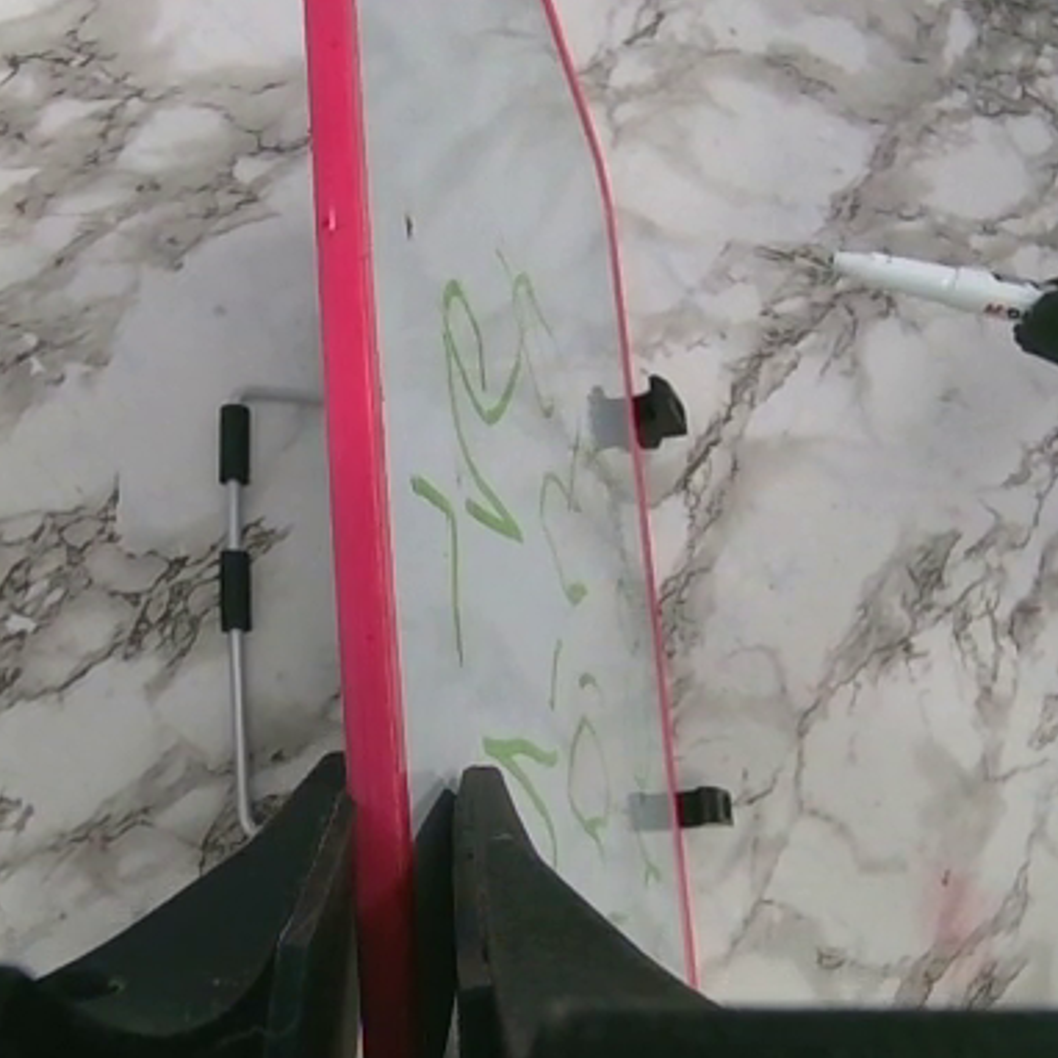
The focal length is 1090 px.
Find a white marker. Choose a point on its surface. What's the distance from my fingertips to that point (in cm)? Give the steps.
Where the fingertips would meet: at (401, 795), depth ~ 14.9 cm
White marker: at (959, 286), depth ~ 26.0 cm
Ahead = object depth - fingertip depth = 26.0 - 14.9 = 11.1 cm
Right of the fingertips ~ 13.0 cm
Down from the fingertips ~ -10.8 cm
Distance = sqrt(ahead**2 + right**2 + down**2) = sqrt(11.1**2 + 13.0**2 + (-10.8)**2) = 20.2 cm
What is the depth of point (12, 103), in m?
0.366
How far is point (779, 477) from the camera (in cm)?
45.5
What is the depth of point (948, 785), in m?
0.456
